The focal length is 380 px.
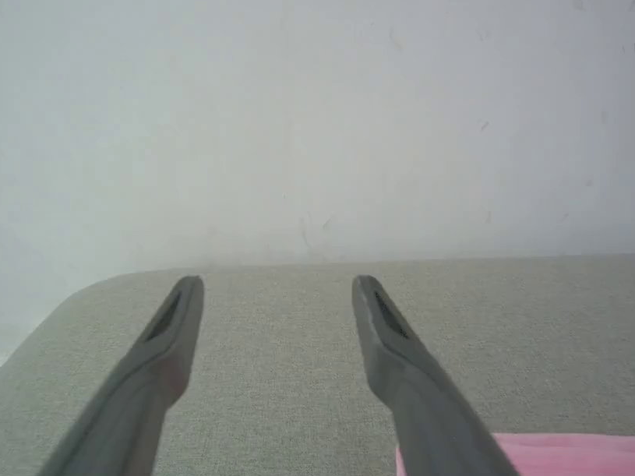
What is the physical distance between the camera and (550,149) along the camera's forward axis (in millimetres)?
517

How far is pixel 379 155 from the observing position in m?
0.527

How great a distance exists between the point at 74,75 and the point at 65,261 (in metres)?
0.327

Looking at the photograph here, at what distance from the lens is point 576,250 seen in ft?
1.967

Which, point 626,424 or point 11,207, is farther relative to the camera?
point 11,207

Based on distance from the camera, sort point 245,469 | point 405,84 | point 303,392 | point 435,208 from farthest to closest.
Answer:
point 435,208, point 405,84, point 303,392, point 245,469

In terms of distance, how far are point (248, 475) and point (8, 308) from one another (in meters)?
0.732

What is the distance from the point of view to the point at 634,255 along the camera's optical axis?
1.428 ft

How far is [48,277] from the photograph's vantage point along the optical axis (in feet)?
2.154

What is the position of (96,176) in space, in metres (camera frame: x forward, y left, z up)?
(0.550, 0.333, 0.092)

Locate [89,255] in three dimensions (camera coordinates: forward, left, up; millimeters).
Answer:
(629, 391, -31)

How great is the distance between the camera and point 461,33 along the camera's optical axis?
443 millimetres

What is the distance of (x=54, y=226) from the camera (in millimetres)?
598

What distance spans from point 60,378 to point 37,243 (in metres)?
0.412

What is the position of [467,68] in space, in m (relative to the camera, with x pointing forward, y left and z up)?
(0.463, -0.179, 0.202)

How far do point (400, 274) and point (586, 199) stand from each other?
330 mm

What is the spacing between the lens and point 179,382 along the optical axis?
0.266 feet

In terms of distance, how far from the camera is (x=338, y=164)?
536 millimetres

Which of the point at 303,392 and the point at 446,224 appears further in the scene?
the point at 446,224

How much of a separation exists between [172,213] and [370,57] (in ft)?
1.191

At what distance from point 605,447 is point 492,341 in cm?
10.1

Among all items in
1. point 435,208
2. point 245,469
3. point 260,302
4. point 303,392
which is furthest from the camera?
point 435,208

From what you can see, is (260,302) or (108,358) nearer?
(108,358)
